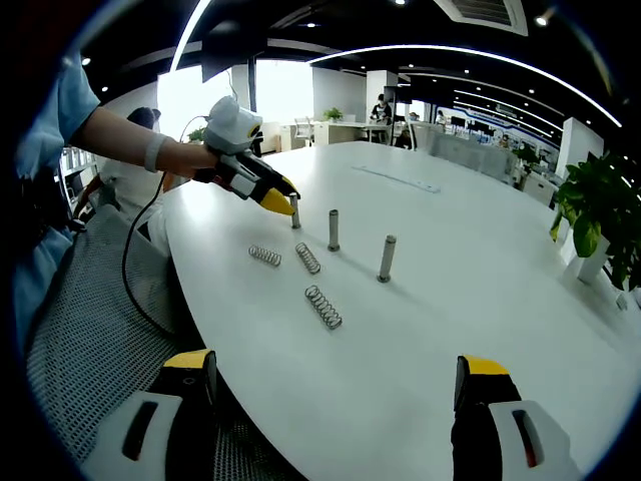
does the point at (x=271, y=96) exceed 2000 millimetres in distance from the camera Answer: yes
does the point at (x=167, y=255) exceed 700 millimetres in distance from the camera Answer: no
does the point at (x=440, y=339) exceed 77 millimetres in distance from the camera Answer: yes
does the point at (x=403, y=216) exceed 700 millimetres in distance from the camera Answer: no
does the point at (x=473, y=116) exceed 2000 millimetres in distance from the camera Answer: yes
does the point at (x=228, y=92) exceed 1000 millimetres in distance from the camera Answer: yes
